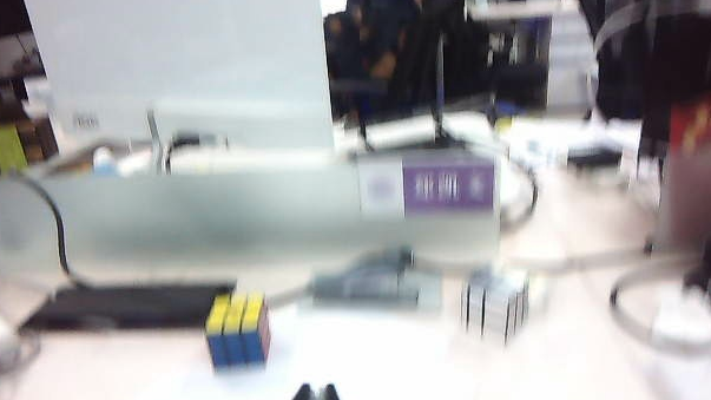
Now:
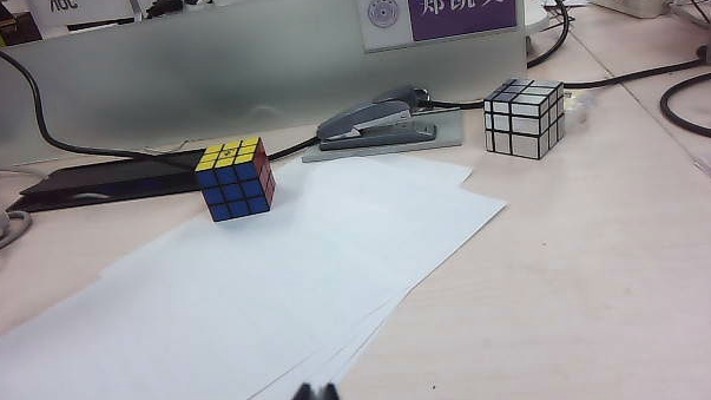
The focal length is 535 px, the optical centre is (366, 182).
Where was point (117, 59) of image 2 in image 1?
[138, 195]
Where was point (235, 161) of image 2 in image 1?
[241, 324]
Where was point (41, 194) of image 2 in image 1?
[51, 318]
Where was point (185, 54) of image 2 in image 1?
[201, 197]
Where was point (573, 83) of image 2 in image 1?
[539, 257]
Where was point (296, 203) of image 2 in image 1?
[291, 359]
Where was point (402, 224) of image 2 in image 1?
out of view
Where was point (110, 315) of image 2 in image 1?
out of view
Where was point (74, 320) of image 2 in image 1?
out of view
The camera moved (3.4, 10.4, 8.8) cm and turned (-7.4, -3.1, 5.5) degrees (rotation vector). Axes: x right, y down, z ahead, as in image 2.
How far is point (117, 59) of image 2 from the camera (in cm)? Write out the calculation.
In image 1: (138, 195)
Lens distortion: small
With the camera's turn undone = (138, 195) rotated by (7.4, 3.1, -5.5) degrees = (170, 146)
Parallax in y = 146 - 59 = 87 px
Pixels from centre = 146 - 182 = -36 px
Depth = (focal length * move down - pixels from centre * move ahead) / parallax = (535 * 10.4 - (-36) * 8.8) / 87 = (5564 - (-316.8)) / 87 = 5880.8 / 87 = 67.6 cm
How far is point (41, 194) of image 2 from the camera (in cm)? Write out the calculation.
In image 1: (51, 318)
Lens distortion: small
With the camera's turn undone = (51, 318) rotated by (7.4, 3.1, -5.5) degrees = (107, 270)
Parallax in y = 270 - 194 = 76 px
Pixels from centre = 270 - 182 = 88 px
Depth = (focal length * move down - pixels from centre * move ahead) / parallax = (535 * 10.4 - 88 * 8.8) / 76 = (5564 - 774.4) / 76 = 4789.6 / 76 = 63.0 cm
